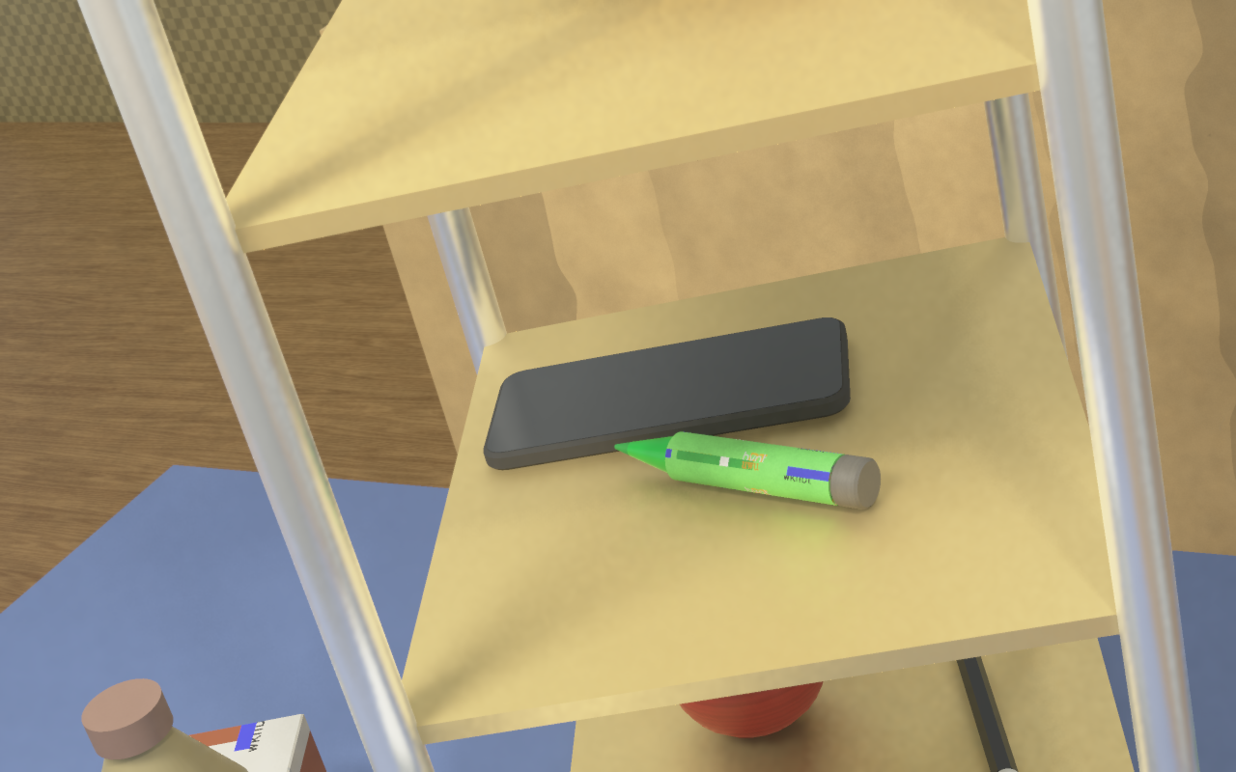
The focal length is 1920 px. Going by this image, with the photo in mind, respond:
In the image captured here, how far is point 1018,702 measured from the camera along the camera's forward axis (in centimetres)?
84.2

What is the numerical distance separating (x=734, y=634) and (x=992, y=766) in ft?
0.730

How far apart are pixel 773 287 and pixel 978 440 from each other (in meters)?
0.174

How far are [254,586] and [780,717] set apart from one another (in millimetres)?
385

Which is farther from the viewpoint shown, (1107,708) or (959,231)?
(959,231)

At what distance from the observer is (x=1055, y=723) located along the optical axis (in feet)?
2.703

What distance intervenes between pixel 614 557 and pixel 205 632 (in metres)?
0.455

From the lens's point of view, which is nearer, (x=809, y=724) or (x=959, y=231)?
(x=809, y=724)

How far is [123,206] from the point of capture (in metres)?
4.715

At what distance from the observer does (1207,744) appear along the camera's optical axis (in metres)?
0.801

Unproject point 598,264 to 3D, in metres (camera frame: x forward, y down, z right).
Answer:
(1.377, -0.087, -0.014)

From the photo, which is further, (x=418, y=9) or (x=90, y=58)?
(x=90, y=58)

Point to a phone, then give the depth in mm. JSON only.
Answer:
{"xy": [670, 393], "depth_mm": 763}

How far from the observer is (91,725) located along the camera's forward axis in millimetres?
692

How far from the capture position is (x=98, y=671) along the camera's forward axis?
1060 millimetres

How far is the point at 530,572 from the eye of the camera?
688 millimetres

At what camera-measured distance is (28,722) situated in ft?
3.387

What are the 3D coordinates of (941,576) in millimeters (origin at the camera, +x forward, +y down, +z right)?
(626, 62, 105)
